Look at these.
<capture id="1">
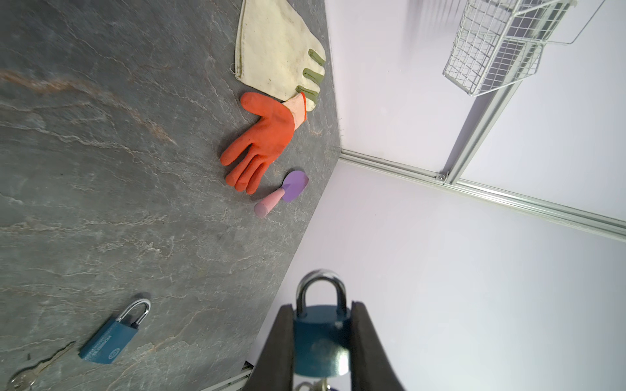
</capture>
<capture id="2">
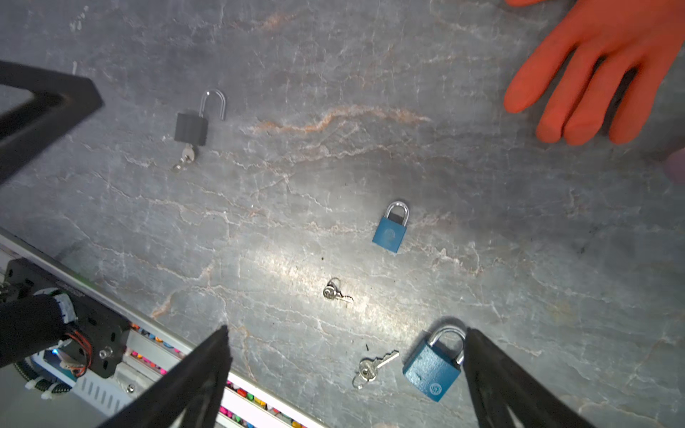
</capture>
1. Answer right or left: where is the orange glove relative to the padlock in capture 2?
right
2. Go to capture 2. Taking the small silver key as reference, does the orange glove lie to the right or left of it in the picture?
right
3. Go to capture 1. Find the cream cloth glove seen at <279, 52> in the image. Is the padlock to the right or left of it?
left
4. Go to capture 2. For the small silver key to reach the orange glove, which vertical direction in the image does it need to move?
up
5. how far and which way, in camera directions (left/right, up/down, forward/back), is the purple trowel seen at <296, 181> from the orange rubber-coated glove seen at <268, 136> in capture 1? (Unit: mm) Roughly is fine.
right: 32, down: 62, forward: 166
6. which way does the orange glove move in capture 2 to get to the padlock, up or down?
down
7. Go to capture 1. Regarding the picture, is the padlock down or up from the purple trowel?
down
